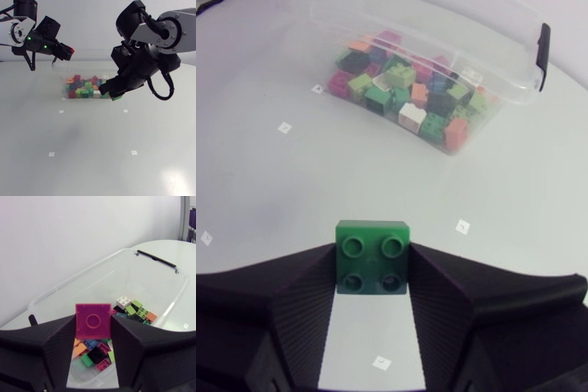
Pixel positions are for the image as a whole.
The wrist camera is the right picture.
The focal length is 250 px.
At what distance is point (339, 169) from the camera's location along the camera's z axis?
0.314 meters

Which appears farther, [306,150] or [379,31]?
[306,150]

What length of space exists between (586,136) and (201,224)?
681 mm

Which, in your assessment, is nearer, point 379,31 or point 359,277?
point 359,277

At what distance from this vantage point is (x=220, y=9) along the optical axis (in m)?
0.447

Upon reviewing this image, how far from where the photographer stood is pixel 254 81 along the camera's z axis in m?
0.354

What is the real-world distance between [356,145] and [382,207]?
3.63 inches

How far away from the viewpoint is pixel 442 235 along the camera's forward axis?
0.974 ft

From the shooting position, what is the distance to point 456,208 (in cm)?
30.9

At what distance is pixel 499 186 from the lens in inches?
12.66

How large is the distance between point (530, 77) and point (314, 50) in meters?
0.375

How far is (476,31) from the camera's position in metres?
0.319

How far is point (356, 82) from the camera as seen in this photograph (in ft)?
0.934

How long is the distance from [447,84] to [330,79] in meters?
0.183

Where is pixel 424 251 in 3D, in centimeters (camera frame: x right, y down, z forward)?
(1.2, 2.1, 8.9)

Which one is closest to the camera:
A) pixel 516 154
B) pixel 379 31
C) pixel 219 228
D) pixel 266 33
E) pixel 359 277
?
pixel 359 277

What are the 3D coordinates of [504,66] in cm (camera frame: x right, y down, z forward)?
(16.5, -18.1, 29.4)
